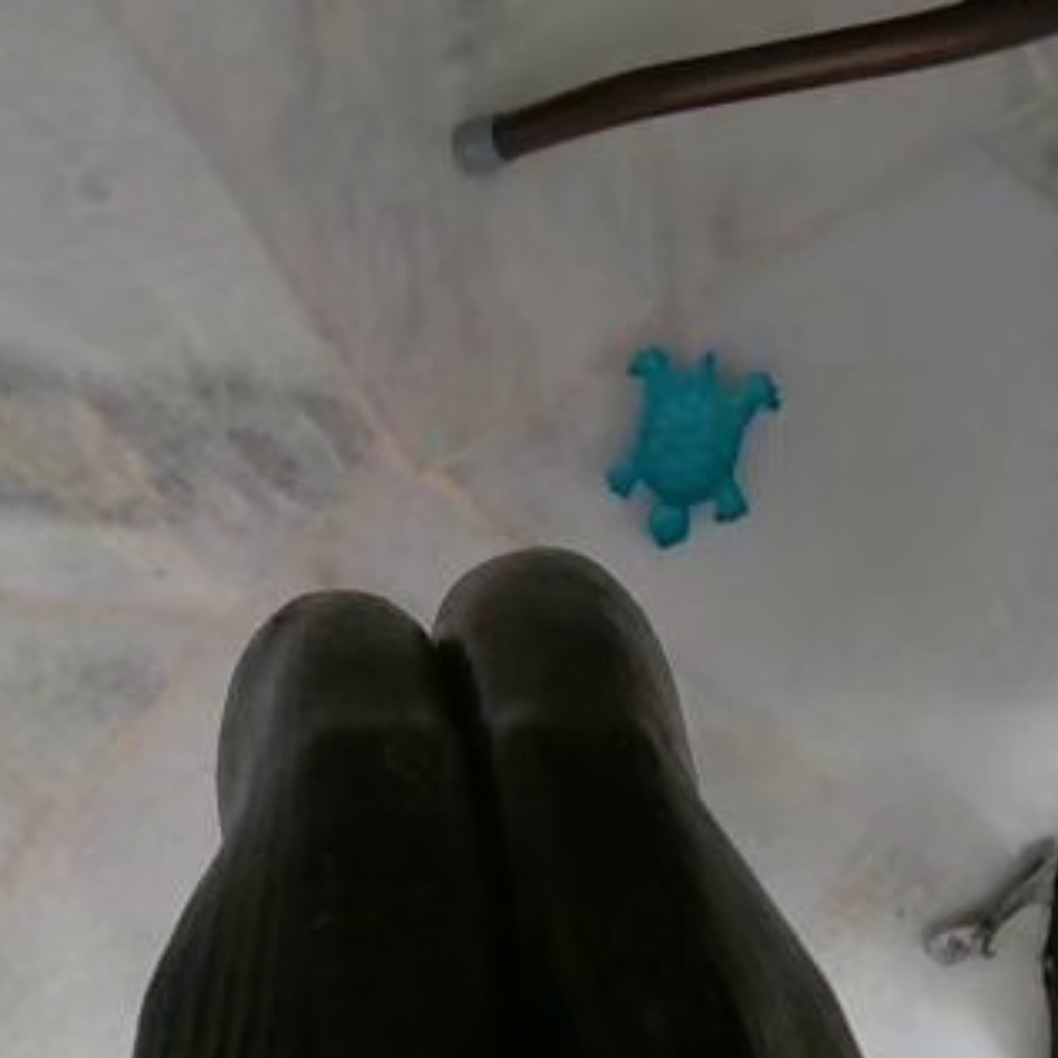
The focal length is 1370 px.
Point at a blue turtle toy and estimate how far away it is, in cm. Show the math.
Location: (694, 436)
Edges: (656, 543), (713, 357)
Span in pixels = √((713 - 656)² + (543 - 357)²) = 195 px
Actual span ≈ 9.2 cm
Depth = focal length · actual span / span in pixels = 1370 · 9.2 / 195 = 64.6 cm
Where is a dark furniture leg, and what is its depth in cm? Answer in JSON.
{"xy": [865, 31], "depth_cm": 52.5}
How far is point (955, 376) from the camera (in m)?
0.644
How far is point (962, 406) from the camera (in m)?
0.643
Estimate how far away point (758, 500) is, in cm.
64.5
